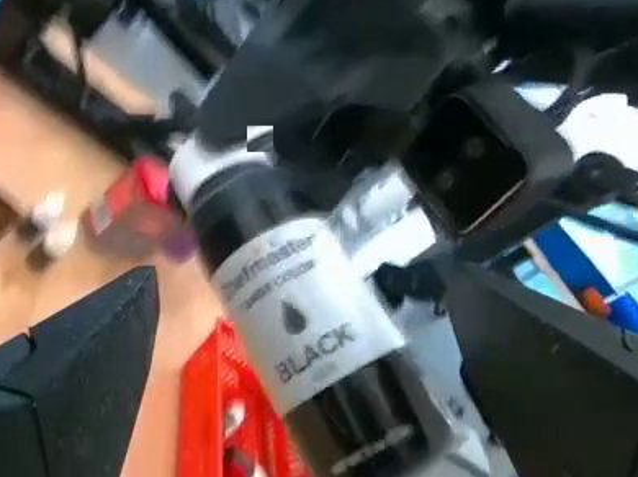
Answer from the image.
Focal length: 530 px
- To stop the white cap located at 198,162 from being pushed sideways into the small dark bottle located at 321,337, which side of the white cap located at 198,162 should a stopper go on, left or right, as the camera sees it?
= right
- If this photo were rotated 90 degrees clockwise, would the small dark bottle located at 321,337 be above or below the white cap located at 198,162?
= below
